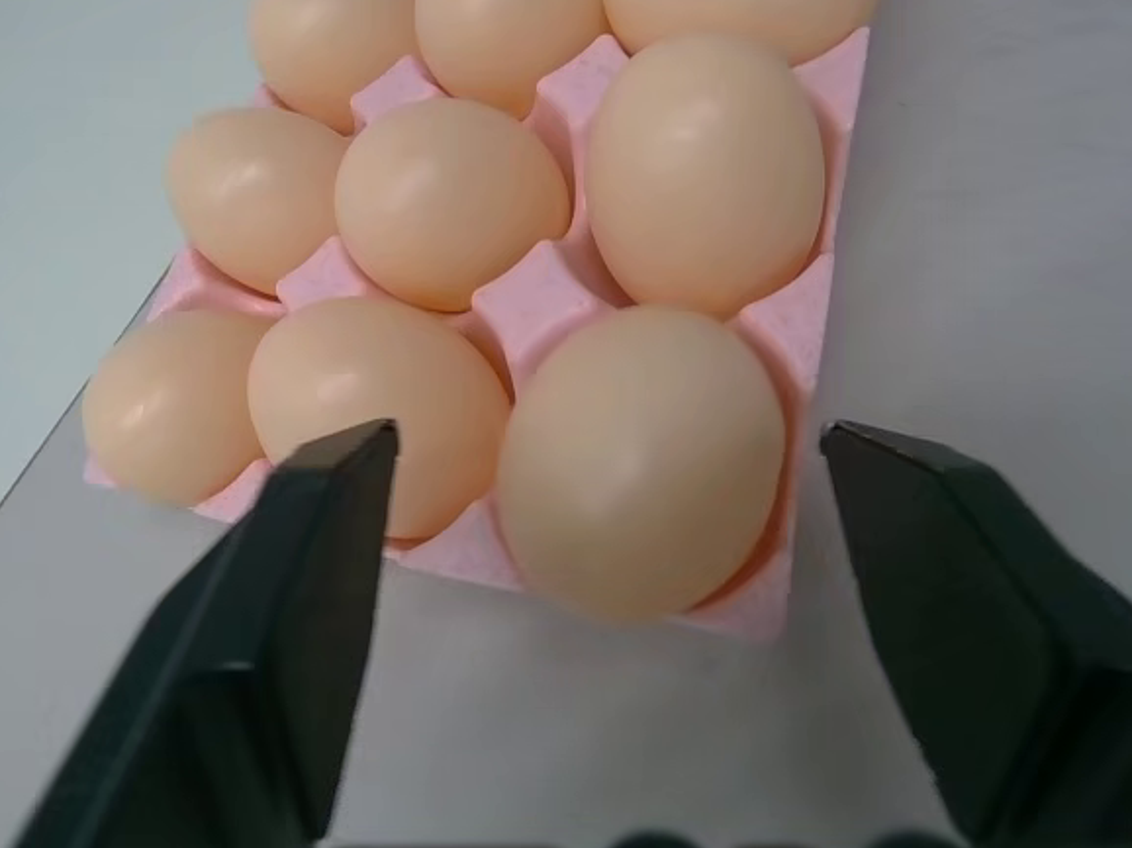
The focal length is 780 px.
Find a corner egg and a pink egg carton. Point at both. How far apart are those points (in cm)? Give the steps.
Corner egg: pixel (645, 461), depth ≈ 9.3 cm
Pink egg carton: pixel (541, 300), depth ≈ 12.5 cm
Gap across the image ≈ 2.7 cm
Depth gap = 12.5 − 9.3 = 3.2 cm
Distance = √(gap across the image² + depth gap²) = √(2.7² + 3.2²) = 4.2 cm
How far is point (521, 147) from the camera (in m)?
0.14
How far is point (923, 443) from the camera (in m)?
0.09
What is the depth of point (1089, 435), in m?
0.12
